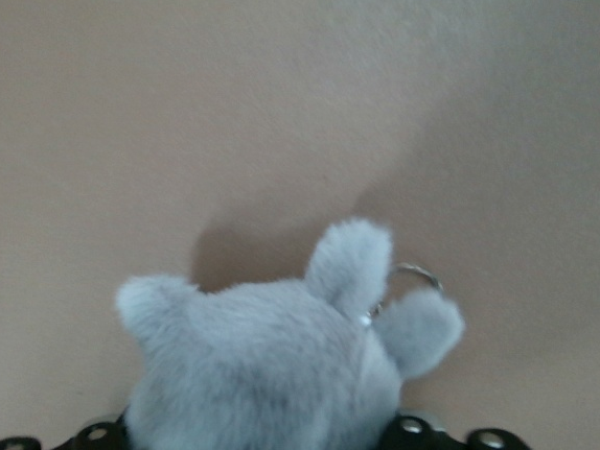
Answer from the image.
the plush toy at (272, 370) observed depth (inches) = 4.5
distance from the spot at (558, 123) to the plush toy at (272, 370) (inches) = 4.8
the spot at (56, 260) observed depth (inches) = 6.0
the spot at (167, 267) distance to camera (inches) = 5.9
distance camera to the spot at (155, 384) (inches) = 4.6
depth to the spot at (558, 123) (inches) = 5.3
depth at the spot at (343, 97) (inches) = 5.5
